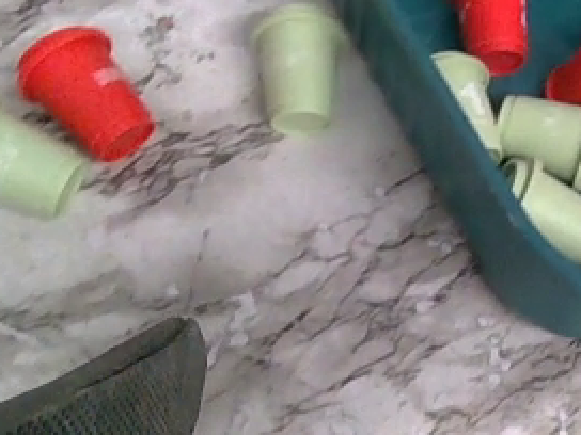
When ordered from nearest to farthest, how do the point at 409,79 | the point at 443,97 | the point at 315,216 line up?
the point at 443,97 → the point at 409,79 → the point at 315,216

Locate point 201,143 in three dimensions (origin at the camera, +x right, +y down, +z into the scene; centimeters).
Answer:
(-3.2, -2.8, 33.2)

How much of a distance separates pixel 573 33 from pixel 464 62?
87 millimetres

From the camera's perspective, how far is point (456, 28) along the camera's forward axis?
0.36 metres

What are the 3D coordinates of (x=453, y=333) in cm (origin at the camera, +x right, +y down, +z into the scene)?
(6.0, 4.3, 30.0)

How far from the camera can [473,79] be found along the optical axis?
312 mm

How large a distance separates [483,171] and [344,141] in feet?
0.29

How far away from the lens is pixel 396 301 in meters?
0.30

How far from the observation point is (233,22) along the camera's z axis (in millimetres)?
361

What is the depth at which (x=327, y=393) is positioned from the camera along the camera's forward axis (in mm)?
288

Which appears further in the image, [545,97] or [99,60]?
[545,97]

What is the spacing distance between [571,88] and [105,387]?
0.26m

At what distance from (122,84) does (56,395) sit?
0.21 meters

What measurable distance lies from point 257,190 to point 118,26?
3.66 inches

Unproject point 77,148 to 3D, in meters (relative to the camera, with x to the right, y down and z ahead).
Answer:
(-0.076, -0.025, 0.327)

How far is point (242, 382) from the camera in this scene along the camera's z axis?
0.29 meters

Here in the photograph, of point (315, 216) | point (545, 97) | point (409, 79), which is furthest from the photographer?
point (545, 97)

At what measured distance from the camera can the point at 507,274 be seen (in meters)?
0.28

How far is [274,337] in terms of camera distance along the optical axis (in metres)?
0.30

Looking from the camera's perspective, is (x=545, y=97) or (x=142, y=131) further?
(x=545, y=97)

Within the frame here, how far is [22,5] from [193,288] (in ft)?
0.46

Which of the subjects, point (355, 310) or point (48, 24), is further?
point (48, 24)

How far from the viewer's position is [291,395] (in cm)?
28.7
